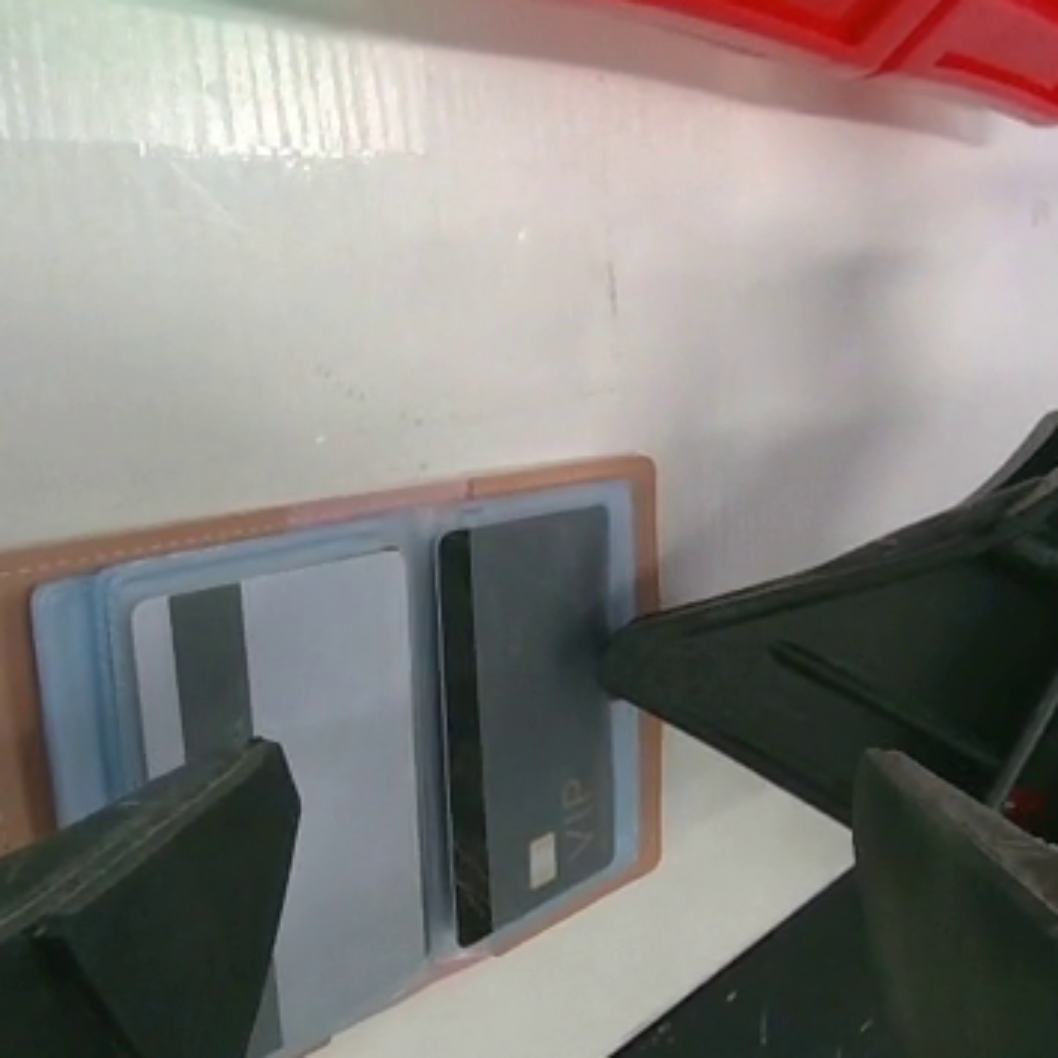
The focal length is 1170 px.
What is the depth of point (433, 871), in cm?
23.5
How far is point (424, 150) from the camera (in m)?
0.211
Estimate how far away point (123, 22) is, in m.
0.167
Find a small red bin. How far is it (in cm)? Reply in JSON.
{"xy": [1023, 10], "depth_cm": 27.5}
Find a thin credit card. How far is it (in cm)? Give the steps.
Location: (526, 579)
Opposite edges: (523, 521), (531, 911)
Apparent span = sqrt((531 - 523)^2 + (911 - 521)^2) = 390 px
Real span: about 8.6 cm
Depth = focal length * real span / apparent span = 1170 * 8.6 / 390 = 25.8 cm
